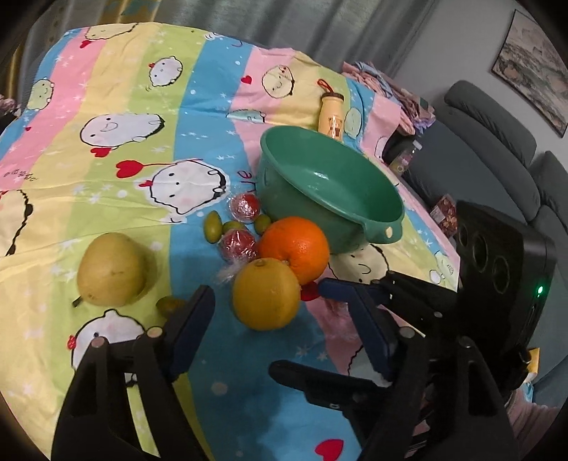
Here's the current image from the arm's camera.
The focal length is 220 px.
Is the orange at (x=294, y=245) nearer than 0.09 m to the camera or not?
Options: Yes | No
No
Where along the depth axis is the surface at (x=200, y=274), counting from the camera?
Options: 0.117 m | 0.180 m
0.180 m
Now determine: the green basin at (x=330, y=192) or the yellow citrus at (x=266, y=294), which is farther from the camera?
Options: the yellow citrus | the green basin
the green basin
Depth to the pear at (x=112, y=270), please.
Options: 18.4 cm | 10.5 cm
10.5 cm
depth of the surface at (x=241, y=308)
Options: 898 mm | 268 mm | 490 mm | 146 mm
146 mm
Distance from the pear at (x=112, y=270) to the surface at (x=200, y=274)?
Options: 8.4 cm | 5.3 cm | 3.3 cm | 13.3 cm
8.4 cm
